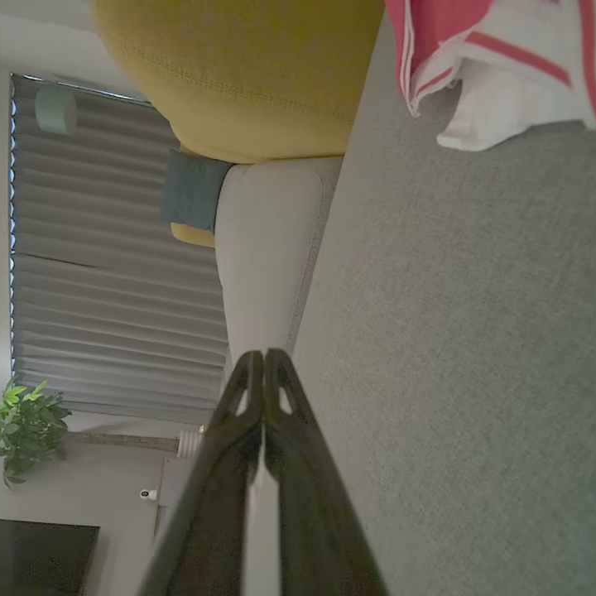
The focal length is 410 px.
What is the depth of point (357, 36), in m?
0.46
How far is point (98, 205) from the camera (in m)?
3.56
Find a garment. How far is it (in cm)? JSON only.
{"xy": [567, 58], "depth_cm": 10.8}
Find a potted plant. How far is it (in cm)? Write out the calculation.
Pixel: (25, 426)
Edge pixels: (1, 399), (49, 460)
Size in pixels = √((49 - 1)² + (460 - 399)²) = 78 px
Real size ≈ 64.5 cm
Distance = focal length · real size / size in pixels = 410 · 64.5 / 78 = 339.0 cm
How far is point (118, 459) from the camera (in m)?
3.67
